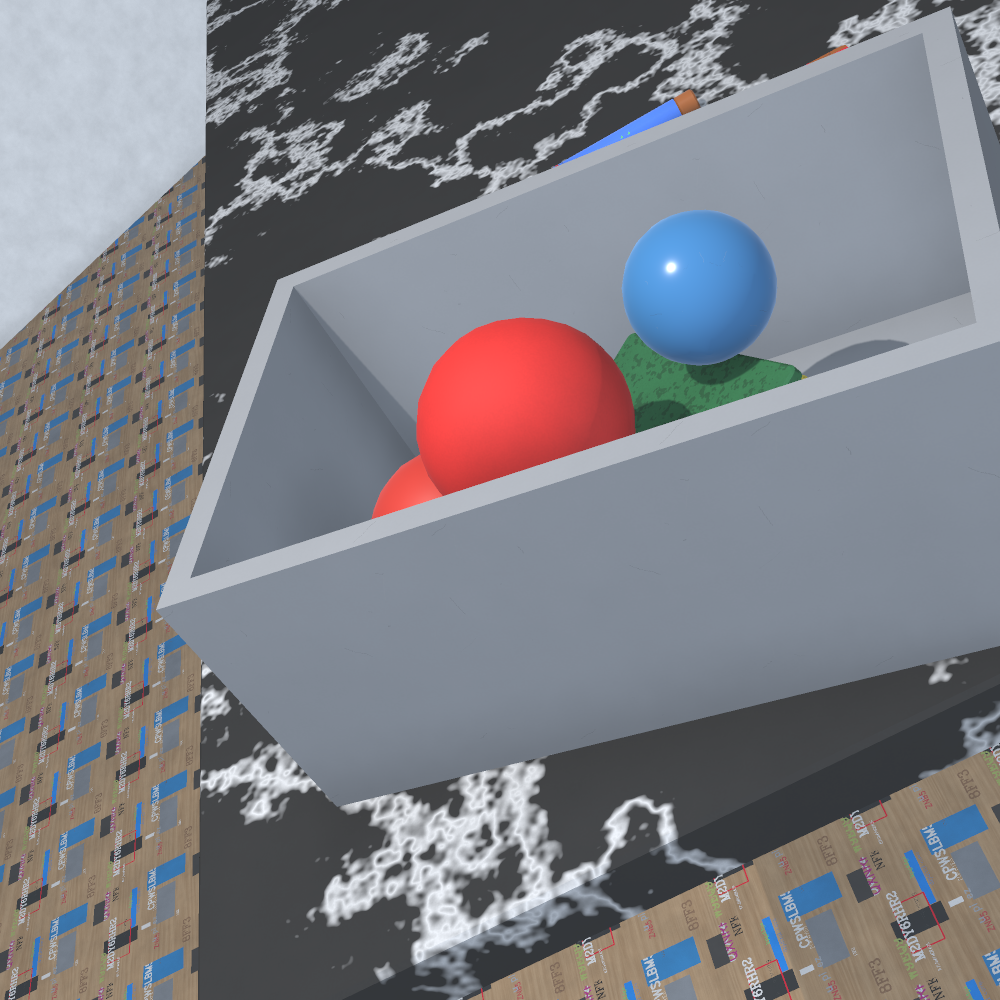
[INFO] the ball at (699, 287) depth: 55.3 centimetres
[INFO] estimated 3D distance, the ball at (699, 287) to the point at (501, 317): 14.6 centimetres
[INFO] less depth (the point at (223, 702) vs the point at (972, 837)): the point at (223, 702)
